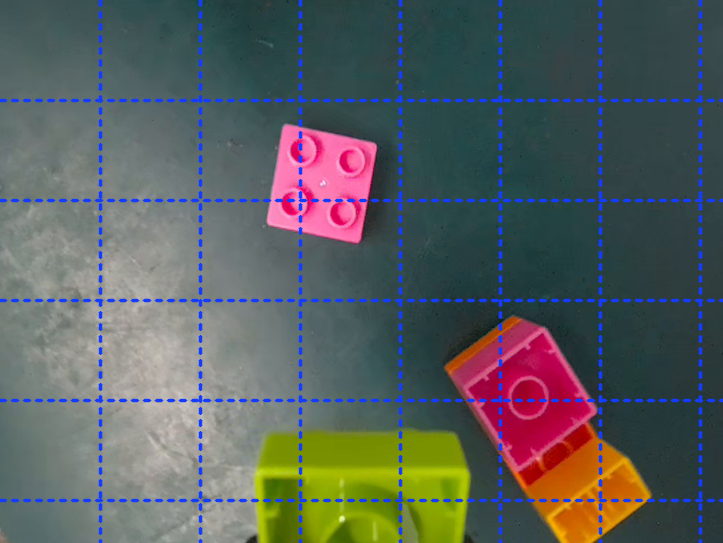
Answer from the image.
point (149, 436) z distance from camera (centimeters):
18.8
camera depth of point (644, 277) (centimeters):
19.9
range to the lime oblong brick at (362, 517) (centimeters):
7.8
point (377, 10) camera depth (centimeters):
18.9
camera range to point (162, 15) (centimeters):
18.4
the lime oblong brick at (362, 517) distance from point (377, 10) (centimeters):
16.8
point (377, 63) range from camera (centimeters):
19.0
